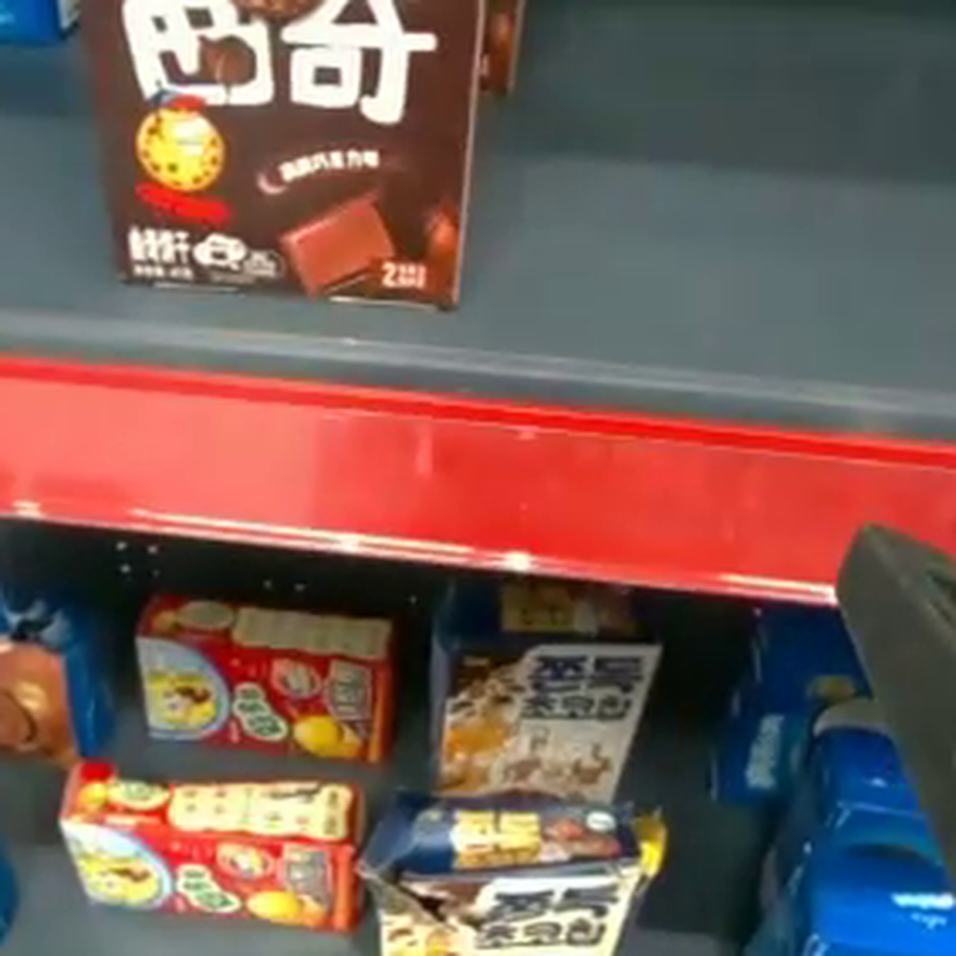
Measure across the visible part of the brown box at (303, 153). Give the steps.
Physical size ≈ 8.5 cm
Endpoints: (103, 153), (467, 153)
Size in pixels = 467 - 103 = 364 px
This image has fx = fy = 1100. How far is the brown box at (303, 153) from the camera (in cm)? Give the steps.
Depth = focal length · physical size / size in pixels = 1100 · 8.5 / 364 = 25.7 cm
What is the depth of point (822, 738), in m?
0.528
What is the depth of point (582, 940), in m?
0.467
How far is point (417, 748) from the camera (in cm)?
64.5
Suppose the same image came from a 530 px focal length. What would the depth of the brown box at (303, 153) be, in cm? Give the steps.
Depth = focal length · physical size / size in pixels = 530 · 8.5 / 364 = 12.4 cm
